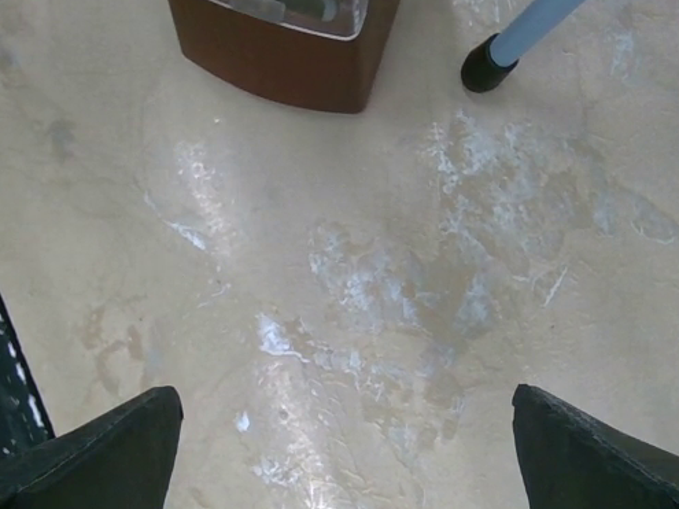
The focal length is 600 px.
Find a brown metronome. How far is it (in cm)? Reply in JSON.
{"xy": [291, 44], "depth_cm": 23.8}
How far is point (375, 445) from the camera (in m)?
0.300
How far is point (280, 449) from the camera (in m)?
0.309
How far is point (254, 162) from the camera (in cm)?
30.4
